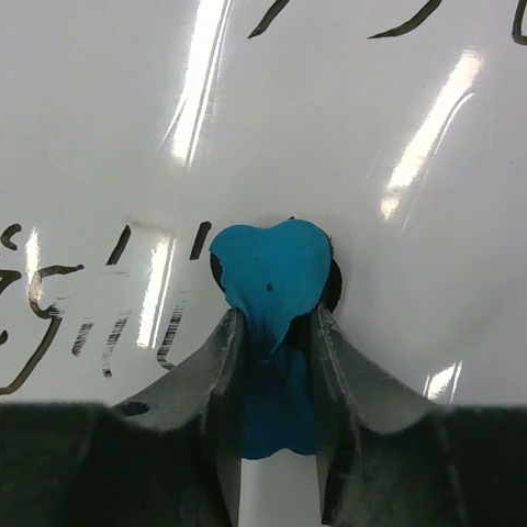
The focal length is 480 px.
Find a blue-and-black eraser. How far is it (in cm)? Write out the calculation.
Location: (273, 275)
Endpoints: (268, 228), (294, 451)
Size in pixels = sqrt((294 - 268)**2 + (451 - 228)**2) = 225 px
True size ~ 6.6 cm
Depth = focal length * true size / size in pixels = 480 * 6.6 / 225 = 14.1 cm
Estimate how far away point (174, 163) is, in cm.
15.7
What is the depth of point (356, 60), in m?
0.142
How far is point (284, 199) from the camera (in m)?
0.153
